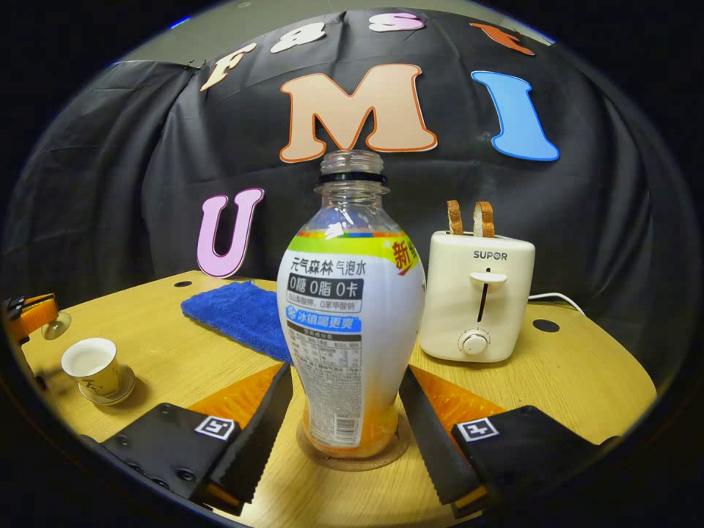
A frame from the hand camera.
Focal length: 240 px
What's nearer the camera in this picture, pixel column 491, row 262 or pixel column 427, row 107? Pixel column 491, row 262.
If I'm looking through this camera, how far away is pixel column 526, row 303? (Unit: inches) 8.5 inches.
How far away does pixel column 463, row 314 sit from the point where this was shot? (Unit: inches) 9.4 inches.
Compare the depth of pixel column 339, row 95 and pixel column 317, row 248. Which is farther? Pixel column 339, row 95.
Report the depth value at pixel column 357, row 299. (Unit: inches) 3.0 inches.
